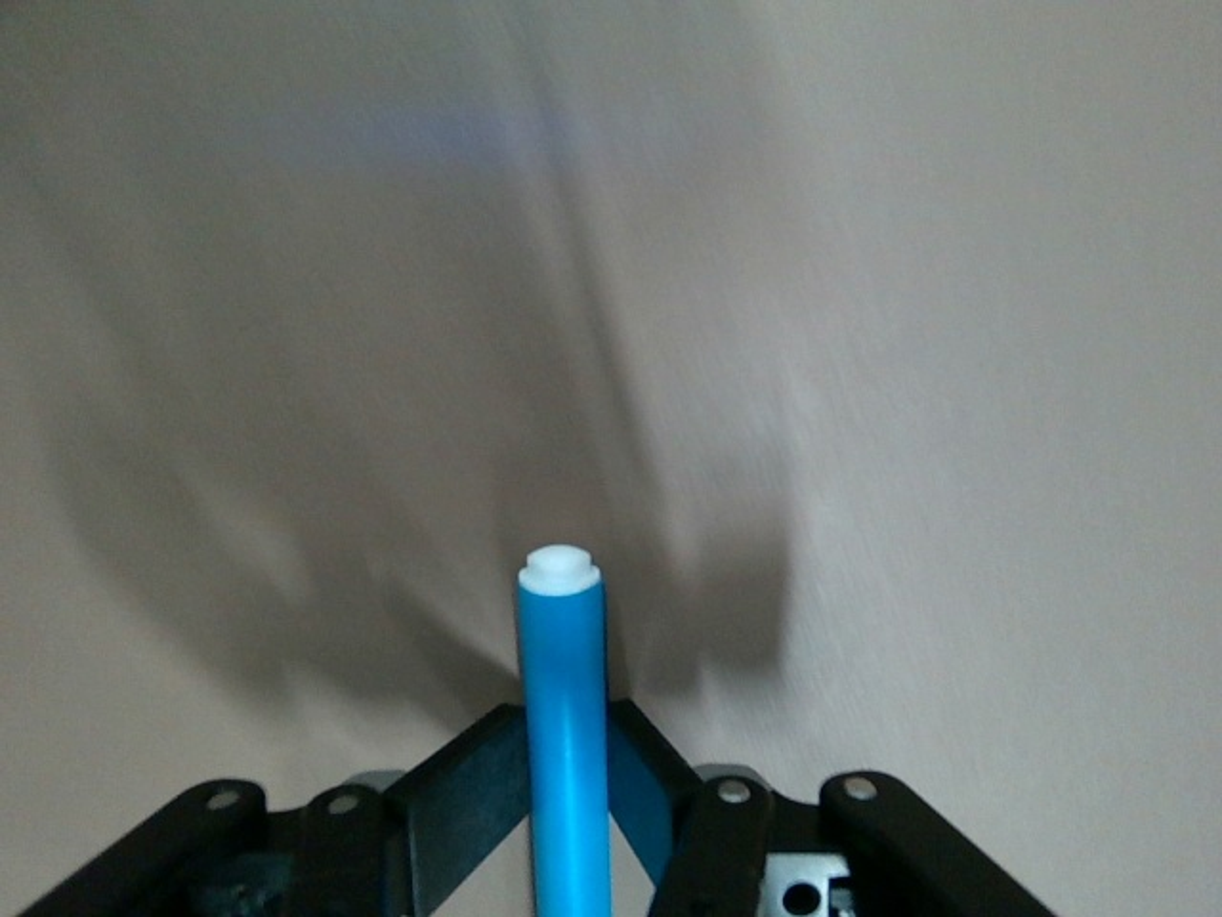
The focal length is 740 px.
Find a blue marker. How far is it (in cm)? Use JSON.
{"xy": [562, 610], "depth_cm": 12.9}
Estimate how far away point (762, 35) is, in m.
0.12
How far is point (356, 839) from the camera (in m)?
0.10
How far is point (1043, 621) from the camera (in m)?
0.14
